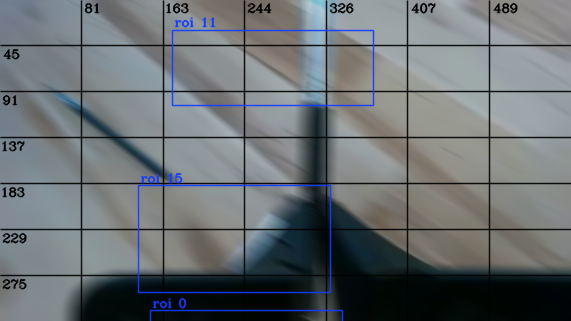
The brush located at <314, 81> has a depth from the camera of 9.5 cm.
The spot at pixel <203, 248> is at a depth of 17.2 cm.
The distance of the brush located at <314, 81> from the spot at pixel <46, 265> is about 23.0 cm.
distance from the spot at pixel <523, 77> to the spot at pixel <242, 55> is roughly 15.8 cm
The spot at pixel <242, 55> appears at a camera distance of 19.1 cm.
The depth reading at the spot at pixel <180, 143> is 19.0 cm.
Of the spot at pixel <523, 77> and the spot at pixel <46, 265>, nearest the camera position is the spot at pixel <523, 77>.
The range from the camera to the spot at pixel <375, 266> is 6.0 cm.
